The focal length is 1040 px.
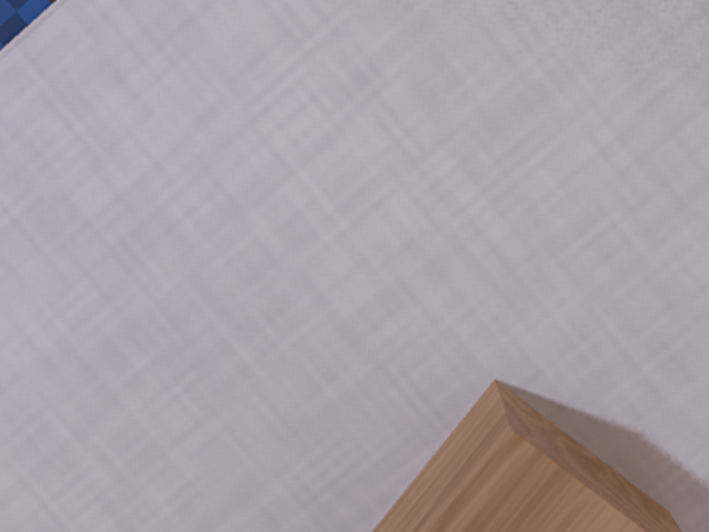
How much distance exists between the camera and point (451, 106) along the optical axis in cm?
17.8

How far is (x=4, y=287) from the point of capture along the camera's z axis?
18.7 cm

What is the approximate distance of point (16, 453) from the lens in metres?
0.190

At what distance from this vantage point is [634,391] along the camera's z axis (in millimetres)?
182

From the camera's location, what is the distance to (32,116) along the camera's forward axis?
182 mm

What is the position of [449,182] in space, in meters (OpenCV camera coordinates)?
(0.016, -0.014, 0.179)

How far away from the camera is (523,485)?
15.3cm

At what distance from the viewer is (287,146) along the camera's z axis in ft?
0.592

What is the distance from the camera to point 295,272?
18.3 centimetres

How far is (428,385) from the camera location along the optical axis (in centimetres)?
18.4
